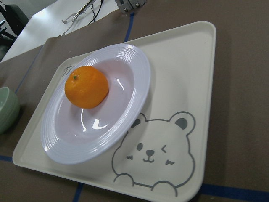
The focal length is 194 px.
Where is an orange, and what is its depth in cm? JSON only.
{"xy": [86, 86], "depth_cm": 31.3}
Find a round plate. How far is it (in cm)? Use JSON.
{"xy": [135, 80], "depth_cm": 30.1}
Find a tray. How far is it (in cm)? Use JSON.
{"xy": [185, 75], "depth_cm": 28.1}
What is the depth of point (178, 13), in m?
0.367
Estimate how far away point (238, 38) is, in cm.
26.7
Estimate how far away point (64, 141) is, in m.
0.329
